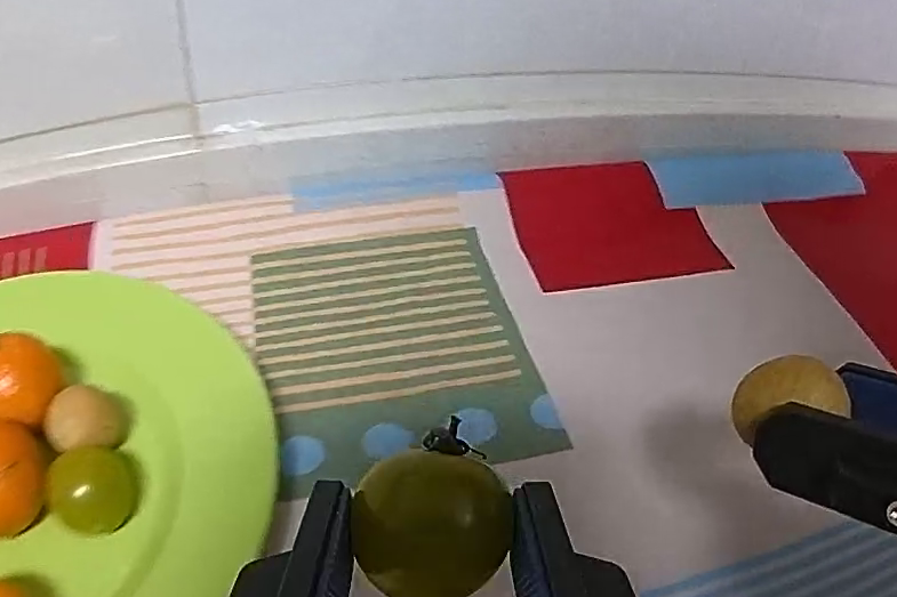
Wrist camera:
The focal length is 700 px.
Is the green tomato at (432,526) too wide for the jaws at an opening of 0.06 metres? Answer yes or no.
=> No.
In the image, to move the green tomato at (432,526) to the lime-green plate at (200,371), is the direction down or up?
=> Up.
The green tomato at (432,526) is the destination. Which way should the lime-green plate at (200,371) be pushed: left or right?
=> Right.
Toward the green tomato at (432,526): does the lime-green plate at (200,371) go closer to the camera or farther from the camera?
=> Closer.
